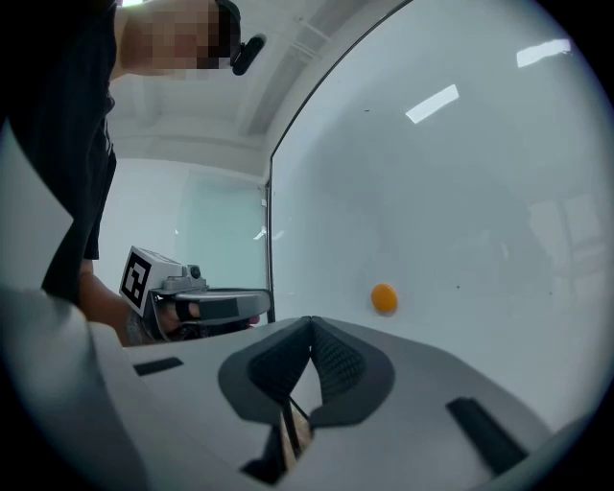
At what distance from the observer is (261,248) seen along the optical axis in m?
1.588

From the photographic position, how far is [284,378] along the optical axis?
2.67 inches

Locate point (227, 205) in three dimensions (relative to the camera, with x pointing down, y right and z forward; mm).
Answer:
(-431, -889, 1453)

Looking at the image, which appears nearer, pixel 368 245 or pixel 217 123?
pixel 368 245

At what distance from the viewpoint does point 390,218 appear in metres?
0.148

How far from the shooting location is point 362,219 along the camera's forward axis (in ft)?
0.595

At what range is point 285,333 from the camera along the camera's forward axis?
0.078 metres

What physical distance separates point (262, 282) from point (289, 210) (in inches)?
52.79

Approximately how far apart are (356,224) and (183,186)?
182.6 centimetres

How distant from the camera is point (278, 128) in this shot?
5.065ft

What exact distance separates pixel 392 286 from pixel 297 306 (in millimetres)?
227

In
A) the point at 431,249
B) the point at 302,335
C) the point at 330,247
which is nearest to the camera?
the point at 302,335

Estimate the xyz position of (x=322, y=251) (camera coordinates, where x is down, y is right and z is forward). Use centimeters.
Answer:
(1.2, 2.5, 24.9)

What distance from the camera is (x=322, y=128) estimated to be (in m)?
0.258

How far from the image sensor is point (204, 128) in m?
1.546

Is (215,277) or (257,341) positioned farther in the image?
(215,277)

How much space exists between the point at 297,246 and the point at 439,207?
264 millimetres

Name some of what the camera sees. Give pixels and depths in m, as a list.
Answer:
- magnet (384,299): 0.144 m
